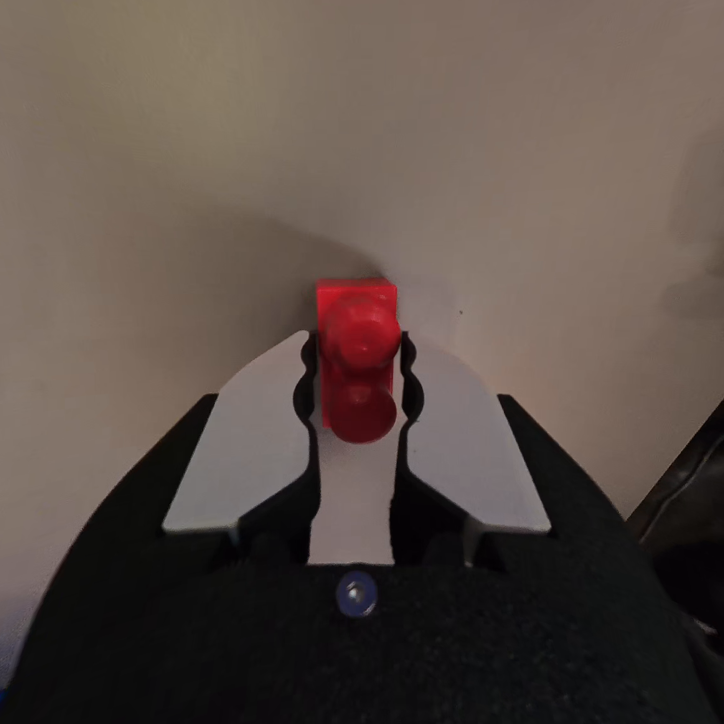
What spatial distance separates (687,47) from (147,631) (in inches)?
9.14

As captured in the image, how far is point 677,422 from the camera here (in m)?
0.207

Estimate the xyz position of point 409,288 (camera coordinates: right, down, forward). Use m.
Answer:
(0.021, -0.033, 0.150)

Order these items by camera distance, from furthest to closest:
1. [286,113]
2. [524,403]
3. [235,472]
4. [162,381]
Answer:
[524,403]
[162,381]
[286,113]
[235,472]

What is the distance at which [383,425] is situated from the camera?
0.135 meters

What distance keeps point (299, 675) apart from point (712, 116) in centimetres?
22.8

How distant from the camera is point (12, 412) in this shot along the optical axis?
5.78 inches

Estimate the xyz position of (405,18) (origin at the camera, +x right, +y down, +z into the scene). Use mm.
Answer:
(15, -115, 112)

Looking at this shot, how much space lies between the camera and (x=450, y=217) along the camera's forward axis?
0.461ft

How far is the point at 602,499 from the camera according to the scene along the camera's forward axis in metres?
0.066

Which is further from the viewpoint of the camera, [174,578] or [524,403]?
[524,403]

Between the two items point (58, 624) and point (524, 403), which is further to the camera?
point (524, 403)

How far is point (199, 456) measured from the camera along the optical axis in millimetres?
75

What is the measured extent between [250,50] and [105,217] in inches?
3.03

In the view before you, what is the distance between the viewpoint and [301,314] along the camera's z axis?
14.8cm

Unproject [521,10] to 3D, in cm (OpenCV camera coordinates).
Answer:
(5.5, -12.1, 11.5)

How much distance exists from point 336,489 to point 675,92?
23.3cm

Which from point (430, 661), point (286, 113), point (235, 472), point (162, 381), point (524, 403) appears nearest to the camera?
point (430, 661)

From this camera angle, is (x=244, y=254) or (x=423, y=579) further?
(x=244, y=254)

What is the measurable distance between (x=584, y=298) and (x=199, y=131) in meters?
0.179

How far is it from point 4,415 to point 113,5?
0.527 feet

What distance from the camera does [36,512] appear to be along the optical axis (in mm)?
169

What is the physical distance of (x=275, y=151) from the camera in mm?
122
